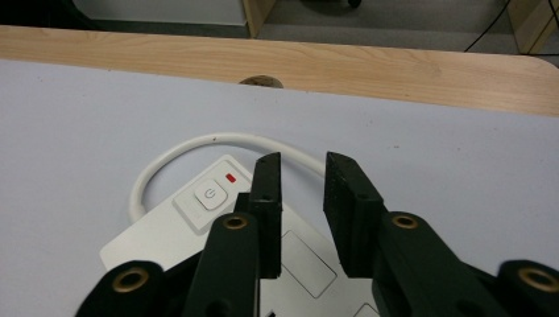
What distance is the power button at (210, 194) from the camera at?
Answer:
about 15.1 cm
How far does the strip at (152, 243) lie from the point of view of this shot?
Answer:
about 14.1 cm
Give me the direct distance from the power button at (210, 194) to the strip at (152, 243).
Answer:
about 3.6 cm
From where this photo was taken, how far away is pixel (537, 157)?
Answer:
about 17.1 cm
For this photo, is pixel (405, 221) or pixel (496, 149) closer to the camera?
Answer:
pixel (405, 221)
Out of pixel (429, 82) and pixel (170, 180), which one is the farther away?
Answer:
pixel (429, 82)
